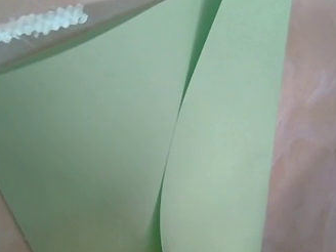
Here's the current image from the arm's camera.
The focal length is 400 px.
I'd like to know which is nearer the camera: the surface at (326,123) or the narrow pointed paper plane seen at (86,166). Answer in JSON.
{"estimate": "narrow pointed paper plane seen at (86,166)"}
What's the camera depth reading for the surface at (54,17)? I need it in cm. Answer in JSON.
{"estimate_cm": 6.5}
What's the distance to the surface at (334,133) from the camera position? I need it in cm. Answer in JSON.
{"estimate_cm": 14.0}
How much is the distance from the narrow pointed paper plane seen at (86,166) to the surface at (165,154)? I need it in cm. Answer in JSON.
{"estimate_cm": 1.8}
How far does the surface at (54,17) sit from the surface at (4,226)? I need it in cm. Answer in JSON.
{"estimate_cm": 3.5}
